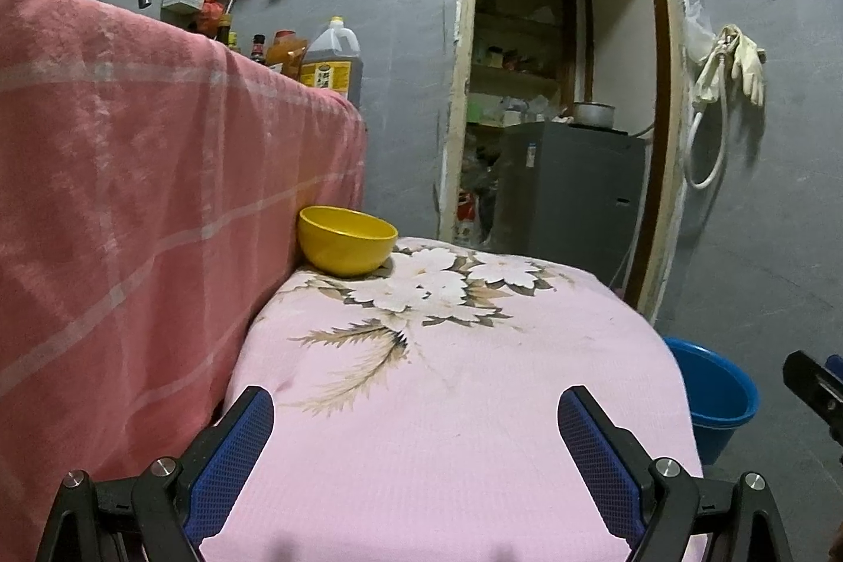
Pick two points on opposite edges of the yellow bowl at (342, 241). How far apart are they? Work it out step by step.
Real size ≈ 12.2 cm
Edges: (297, 231), (389, 253)
Size in the image = sqrt((389 - 297)^2 + (253 - 231)^2) = 95 px
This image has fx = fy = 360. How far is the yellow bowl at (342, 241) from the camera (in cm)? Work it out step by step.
Depth = focal length * real size / size in the image = 360 * 12.2 / 95 = 46.2 cm
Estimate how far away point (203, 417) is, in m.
0.254
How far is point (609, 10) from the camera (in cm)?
130.0
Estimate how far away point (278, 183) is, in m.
0.348
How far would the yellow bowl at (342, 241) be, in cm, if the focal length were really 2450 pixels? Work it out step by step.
Depth = focal length * real size / size in the image = 2450 * 12.2 / 95 = 314.6 cm
